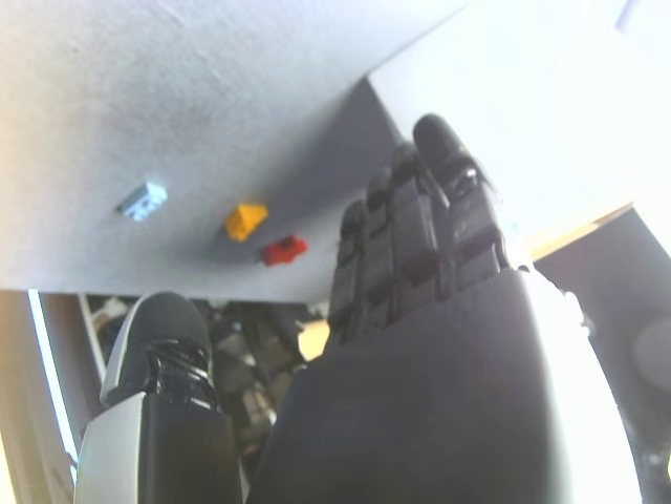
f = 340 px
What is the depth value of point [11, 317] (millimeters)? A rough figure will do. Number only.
483
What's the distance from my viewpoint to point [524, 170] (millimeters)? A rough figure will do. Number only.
210
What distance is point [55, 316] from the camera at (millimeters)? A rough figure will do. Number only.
543
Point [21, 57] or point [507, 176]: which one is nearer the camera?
point [21, 57]
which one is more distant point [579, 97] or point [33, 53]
point [579, 97]
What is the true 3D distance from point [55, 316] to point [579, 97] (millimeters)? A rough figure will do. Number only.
727
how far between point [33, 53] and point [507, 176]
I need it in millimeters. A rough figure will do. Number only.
251
